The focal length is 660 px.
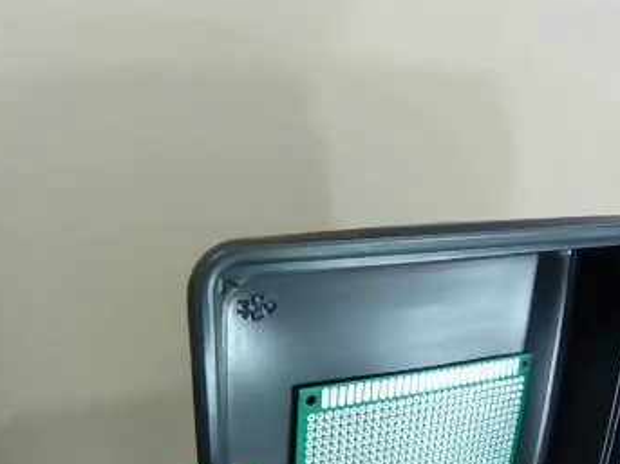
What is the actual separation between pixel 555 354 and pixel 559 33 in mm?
166

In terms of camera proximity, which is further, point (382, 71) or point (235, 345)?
point (382, 71)

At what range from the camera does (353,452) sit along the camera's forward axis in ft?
0.52

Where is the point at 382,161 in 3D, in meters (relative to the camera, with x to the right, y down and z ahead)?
(0.027, -0.027, 0.243)

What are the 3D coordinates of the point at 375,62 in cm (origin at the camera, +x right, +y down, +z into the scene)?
(2.5, -6.4, 23.8)

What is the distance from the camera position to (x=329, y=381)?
0.499 feet

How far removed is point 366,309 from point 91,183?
102 mm

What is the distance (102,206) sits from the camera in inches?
7.95

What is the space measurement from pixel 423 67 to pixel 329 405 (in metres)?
0.15

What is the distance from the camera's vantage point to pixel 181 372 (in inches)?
8.60

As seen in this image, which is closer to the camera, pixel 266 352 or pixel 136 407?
pixel 266 352

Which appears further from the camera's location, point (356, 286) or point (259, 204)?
point (259, 204)

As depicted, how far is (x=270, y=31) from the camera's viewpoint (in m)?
0.22

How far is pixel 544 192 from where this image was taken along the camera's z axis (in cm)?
27.9

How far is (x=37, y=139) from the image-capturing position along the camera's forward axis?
7.53 inches

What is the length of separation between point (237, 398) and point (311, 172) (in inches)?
4.22

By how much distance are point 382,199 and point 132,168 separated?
9.3 centimetres

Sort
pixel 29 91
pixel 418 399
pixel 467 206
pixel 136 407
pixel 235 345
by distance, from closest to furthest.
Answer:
pixel 235 345, pixel 418 399, pixel 29 91, pixel 136 407, pixel 467 206

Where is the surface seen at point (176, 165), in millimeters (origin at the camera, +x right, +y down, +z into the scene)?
(-44, -23, 211)

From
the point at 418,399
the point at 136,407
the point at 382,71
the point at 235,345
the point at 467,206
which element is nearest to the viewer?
the point at 235,345

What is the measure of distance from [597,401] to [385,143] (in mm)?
121

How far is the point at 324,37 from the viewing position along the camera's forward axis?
229mm

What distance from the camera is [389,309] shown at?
0.15 meters
